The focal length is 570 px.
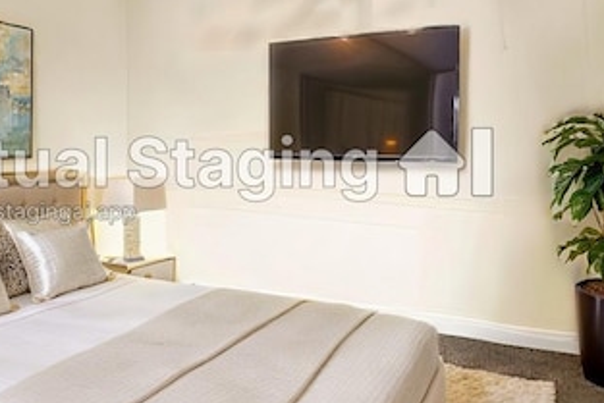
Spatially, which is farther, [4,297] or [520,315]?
[520,315]

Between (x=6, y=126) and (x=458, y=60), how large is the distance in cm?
295

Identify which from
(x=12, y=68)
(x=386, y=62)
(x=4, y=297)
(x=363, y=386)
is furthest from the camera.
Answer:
(x=386, y=62)

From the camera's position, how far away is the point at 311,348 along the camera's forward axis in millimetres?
2203

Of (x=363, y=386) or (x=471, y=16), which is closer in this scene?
(x=363, y=386)

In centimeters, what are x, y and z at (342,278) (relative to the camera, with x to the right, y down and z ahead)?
(26, 55, 430)

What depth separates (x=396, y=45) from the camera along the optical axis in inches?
157

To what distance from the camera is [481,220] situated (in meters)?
3.96

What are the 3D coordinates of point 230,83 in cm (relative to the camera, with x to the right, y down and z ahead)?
(-59, -95, 447)

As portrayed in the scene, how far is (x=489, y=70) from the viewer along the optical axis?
387 centimetres

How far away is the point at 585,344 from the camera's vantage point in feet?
11.4

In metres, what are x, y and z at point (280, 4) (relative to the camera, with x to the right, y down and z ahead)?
(-0.18, -1.50, 4.27)

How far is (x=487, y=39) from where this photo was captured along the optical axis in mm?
3850

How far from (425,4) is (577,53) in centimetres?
94

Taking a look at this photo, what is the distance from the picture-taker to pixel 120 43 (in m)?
4.61

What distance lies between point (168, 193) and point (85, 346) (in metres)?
2.69

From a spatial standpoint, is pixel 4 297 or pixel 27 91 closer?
pixel 4 297

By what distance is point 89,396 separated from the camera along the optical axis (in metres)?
1.64

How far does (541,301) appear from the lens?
3.89 m

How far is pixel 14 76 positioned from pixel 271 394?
2.77m

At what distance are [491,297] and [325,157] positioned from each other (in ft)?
4.66

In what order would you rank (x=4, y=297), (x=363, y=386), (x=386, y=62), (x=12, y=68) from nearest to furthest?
(x=363, y=386) < (x=4, y=297) < (x=12, y=68) < (x=386, y=62)

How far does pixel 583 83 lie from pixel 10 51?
3.53 meters
